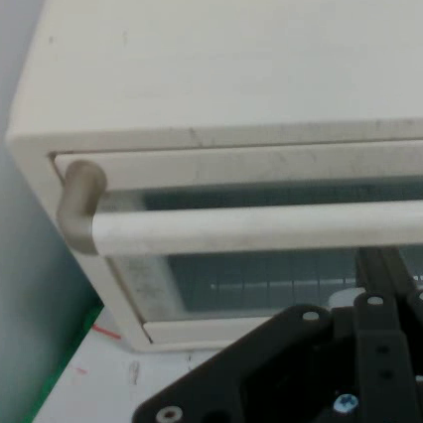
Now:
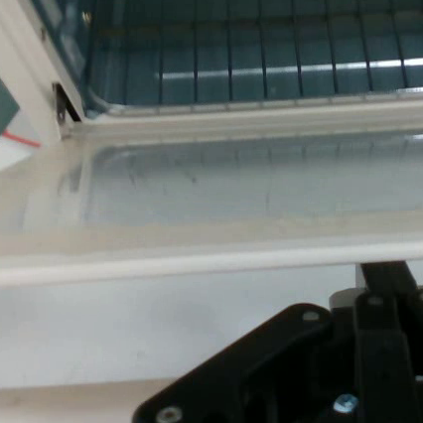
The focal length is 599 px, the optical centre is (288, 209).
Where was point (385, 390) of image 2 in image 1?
on the gripper
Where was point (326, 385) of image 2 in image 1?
moved
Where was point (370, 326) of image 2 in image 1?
on the gripper
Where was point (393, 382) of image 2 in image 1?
on the gripper
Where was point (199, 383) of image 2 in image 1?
on the gripper
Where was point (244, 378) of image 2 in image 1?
on the gripper
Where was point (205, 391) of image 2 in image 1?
on the gripper
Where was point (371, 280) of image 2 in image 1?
on the gripper
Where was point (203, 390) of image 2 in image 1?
on the gripper
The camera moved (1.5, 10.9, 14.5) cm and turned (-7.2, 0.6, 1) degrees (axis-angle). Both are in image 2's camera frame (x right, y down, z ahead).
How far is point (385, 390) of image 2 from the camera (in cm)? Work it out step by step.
Match in image 1: it moves with the camera, so can't triangulate
Depth ~ 10.6 cm
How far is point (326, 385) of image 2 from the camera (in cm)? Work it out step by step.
Match in image 1: it moved, so can't triangulate
Depth ~ 14.1 cm
